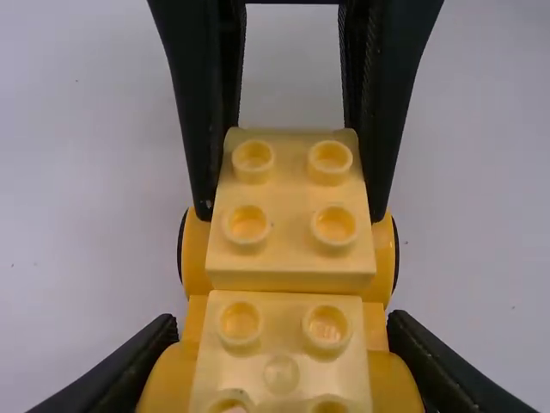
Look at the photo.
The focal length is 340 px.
lens-to-raised block at <279, 344> distance: 6.2 cm.
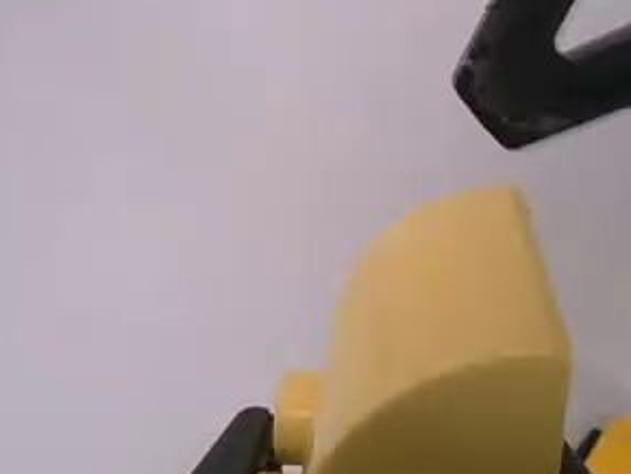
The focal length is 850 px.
lens-to-gripped yellow plastic block at <436, 462> distance: 6.9 cm.
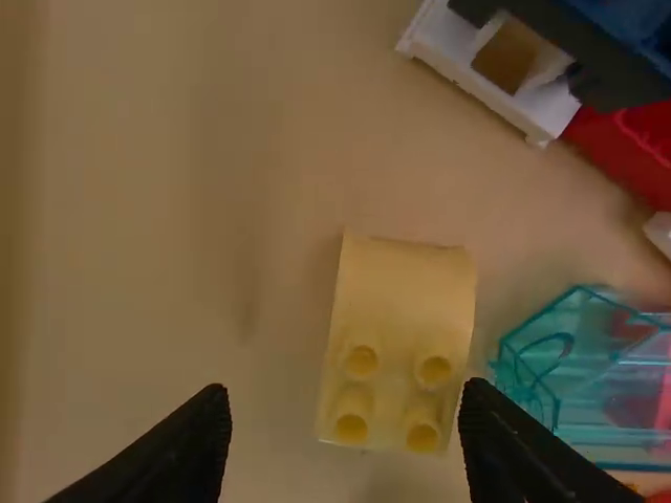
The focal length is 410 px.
lens-to-surface at <319, 232> distance: 11.0 cm.
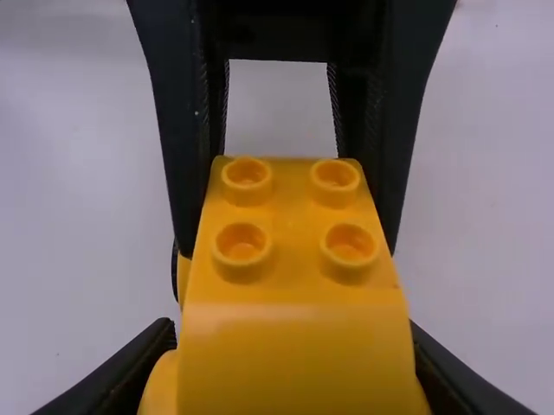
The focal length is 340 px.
lens-to-studs at <241, 243> distance: 5.8 cm.
